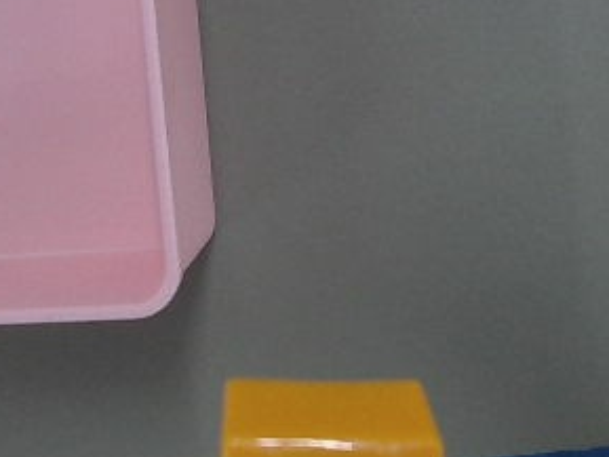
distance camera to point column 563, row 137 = 375 mm
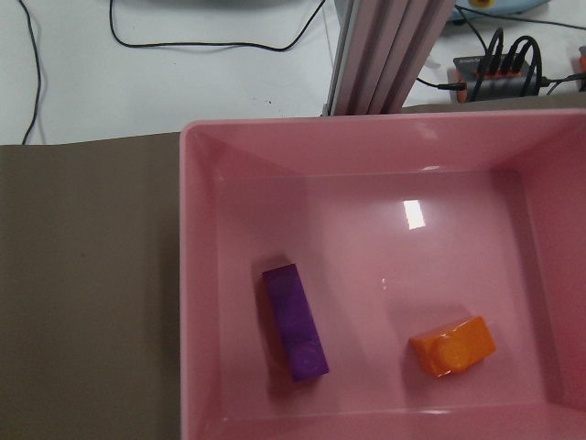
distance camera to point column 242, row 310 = 399 mm
